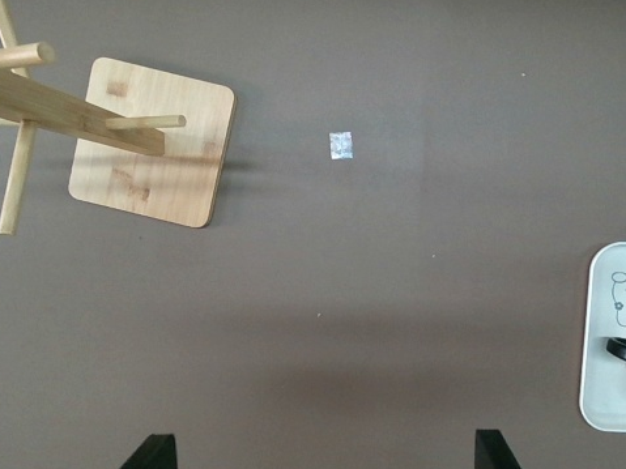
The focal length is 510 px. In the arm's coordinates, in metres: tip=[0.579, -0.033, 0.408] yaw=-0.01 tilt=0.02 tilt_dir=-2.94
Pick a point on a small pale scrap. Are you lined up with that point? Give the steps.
Small pale scrap: at (343, 144)
Where the gripper would land: (359, 273)
Gap right in the picture ≈ -0.016 m
Gap up in the picture ≈ 0.146 m
Picture right, in the arm's axes = (cos(yaw), sin(yaw)) = (cos(-0.01), sin(-0.01)) = (1.000, -0.010)
Picture up, in the arm's axes = (-sin(yaw), cos(yaw)) = (0.010, 1.000)
Move = gap right * picture right + gap up * picture up = -0.016 * (1.000, -0.010) + 0.146 * (0.010, 1.000) = (-0.015, 0.146) m
Target = tip + move = (0.579, -0.033) + (-0.015, 0.146) = (0.564, 0.113) m
Length of the move = sqrt((-0.015)^2 + 0.146^2) = 0.147 m
Lined up (within 0.02 m)? 0.147 >= 0.02, so no
